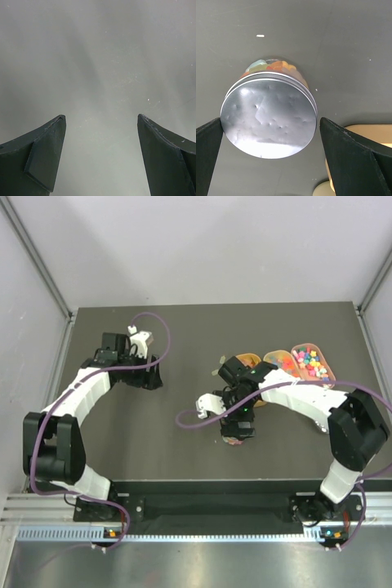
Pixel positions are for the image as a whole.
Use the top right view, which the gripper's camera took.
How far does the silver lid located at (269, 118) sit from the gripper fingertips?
1.6cm
